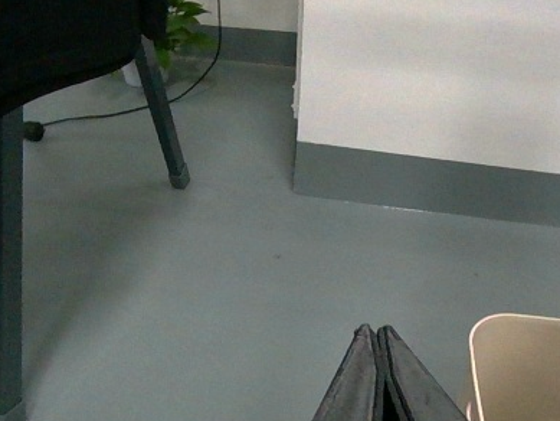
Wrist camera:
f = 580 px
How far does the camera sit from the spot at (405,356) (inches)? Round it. Approximately 3 in.
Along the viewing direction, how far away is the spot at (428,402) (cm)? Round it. I'd estimate 8 cm.
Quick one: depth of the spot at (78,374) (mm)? Close to 801 mm.
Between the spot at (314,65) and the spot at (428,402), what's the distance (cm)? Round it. Around 108 cm, point to point.
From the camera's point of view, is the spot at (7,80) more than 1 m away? no
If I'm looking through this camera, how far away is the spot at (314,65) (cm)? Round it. Looks like 111 cm.
